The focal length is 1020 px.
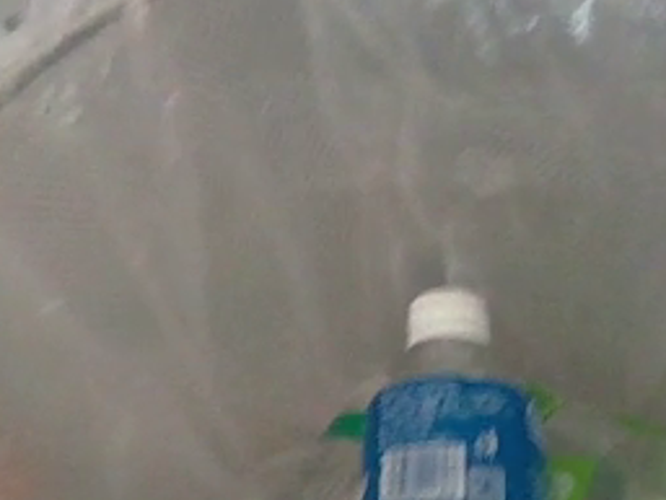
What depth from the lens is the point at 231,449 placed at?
0.419 m

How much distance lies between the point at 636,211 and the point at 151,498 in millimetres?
195

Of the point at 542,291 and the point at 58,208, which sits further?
the point at 542,291

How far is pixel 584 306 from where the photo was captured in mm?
386

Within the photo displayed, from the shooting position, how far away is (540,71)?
0.295 metres

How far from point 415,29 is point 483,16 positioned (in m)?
0.022

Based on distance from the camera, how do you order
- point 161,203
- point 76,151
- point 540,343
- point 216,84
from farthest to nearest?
point 540,343 → point 161,203 → point 216,84 → point 76,151

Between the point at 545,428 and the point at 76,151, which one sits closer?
the point at 76,151

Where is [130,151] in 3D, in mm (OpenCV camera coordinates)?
(-62, -30, 307)

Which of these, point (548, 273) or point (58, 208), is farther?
point (548, 273)

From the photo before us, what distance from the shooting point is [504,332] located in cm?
42.1

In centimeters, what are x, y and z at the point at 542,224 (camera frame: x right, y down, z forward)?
(7.0, -0.8, 35.6)

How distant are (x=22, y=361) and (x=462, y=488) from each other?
15.3cm

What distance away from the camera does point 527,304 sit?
0.401 m

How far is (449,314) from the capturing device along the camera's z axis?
1.290 feet

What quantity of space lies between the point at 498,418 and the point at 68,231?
16.1 cm

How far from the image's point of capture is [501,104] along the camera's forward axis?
315 mm

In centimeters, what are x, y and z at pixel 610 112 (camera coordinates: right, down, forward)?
(7.6, -3.8, 29.4)

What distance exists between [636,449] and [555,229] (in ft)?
0.285

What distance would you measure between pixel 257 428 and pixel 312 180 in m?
0.123

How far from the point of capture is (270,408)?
0.423 meters

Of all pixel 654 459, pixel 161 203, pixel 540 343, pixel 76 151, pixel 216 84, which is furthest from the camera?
pixel 540 343

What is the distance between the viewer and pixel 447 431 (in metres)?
0.353
